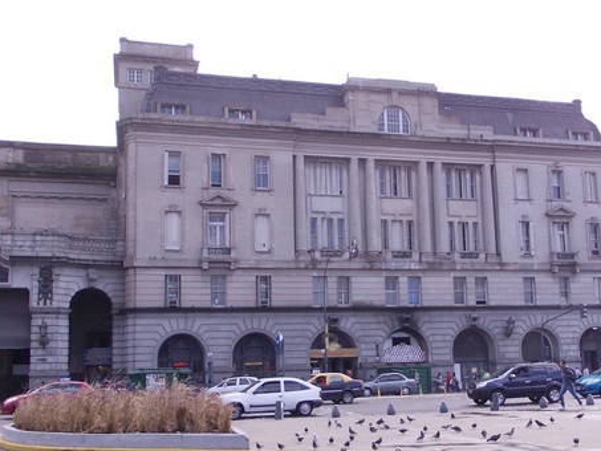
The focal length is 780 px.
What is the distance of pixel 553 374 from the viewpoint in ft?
108

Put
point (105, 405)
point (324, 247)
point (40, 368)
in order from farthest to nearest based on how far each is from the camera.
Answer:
1. point (324, 247)
2. point (40, 368)
3. point (105, 405)

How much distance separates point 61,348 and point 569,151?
38.2 m

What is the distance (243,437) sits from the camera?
1671cm

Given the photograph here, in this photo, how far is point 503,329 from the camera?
174 feet

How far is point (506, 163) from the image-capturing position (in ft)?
185

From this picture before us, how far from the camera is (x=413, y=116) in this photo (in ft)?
182

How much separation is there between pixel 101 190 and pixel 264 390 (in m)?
29.5

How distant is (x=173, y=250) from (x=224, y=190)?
5188mm

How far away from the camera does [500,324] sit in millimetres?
53249

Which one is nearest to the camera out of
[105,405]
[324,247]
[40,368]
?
[105,405]

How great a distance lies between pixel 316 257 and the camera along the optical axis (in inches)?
2028

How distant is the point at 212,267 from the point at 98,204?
10720 millimetres

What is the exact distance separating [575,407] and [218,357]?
81.3 ft

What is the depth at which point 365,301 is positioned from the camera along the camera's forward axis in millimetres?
51419

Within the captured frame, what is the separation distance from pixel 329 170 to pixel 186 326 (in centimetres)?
1477

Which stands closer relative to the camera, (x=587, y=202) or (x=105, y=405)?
(x=105, y=405)

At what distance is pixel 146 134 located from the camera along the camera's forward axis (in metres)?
50.0

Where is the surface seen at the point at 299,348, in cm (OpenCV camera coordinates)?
(-8, 786, 4963)

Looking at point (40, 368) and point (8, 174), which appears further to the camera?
point (8, 174)

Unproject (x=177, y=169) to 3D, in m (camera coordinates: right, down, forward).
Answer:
(-7.85, -3.58, 50.63)

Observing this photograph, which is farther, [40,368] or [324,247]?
[324,247]

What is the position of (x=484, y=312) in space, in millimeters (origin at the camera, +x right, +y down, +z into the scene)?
(12810, 6027, 53181)
